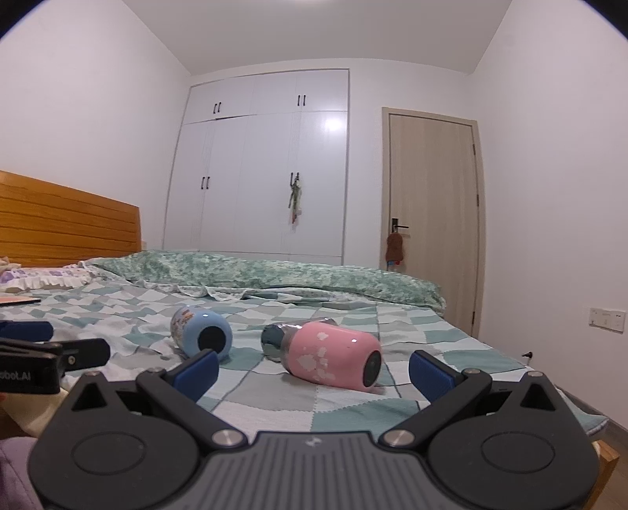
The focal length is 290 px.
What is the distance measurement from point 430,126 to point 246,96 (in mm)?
1764

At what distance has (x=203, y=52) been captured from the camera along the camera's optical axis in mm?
2071

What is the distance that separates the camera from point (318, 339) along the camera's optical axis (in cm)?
34.5

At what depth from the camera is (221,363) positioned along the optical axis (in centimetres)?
40.8

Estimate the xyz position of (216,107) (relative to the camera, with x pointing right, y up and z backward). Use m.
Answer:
(-0.975, 1.784, -2.429)

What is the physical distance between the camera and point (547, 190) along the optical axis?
4.235 ft

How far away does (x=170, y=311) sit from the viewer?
0.746 meters

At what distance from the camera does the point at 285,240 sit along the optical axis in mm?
2379

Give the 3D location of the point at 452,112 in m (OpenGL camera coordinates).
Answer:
(1.284, 1.607, -2.140)

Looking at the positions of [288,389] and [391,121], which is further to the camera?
[391,121]

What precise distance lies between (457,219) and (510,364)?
2.158m

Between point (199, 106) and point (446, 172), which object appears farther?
point (199, 106)

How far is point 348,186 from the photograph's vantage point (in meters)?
2.299

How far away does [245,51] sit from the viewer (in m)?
2.149

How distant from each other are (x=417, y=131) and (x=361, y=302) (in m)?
1.946

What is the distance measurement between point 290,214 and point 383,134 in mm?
1076

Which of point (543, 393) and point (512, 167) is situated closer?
point (543, 393)

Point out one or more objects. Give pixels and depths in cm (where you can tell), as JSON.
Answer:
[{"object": "wooden headboard", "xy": [67, 226], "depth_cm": 131.7}, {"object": "steel cup", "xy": [275, 338]}, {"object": "pink cup", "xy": [331, 360], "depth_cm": 32.2}, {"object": "blue cup", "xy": [201, 332], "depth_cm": 39.3}]
